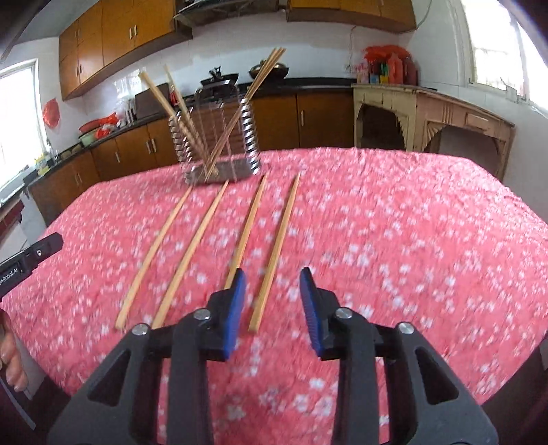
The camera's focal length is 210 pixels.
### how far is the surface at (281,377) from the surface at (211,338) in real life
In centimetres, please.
7.7

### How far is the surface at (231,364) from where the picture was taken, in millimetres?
119

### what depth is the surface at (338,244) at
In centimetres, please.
20.4

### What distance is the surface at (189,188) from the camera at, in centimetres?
34.1

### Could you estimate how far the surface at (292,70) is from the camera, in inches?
60.7

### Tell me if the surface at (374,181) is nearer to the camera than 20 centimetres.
Nope.

